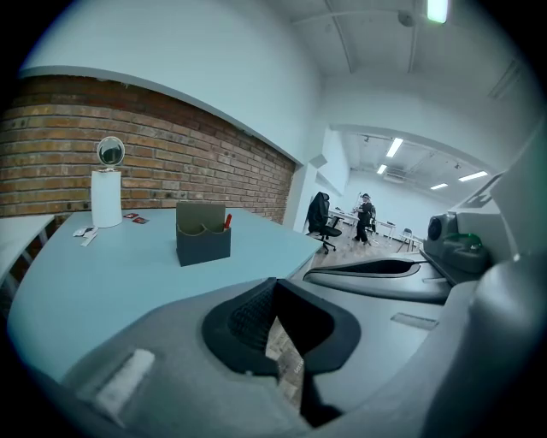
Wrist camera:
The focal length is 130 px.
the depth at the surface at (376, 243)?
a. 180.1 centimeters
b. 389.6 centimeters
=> b
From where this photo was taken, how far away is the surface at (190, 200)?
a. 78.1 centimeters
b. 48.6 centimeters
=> a
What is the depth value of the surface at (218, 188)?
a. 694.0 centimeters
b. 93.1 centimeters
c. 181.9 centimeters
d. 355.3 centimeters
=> b
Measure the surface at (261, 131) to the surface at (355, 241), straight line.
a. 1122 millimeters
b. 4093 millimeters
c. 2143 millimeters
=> b
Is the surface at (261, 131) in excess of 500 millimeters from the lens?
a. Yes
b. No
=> a
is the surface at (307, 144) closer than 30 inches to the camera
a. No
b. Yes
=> a
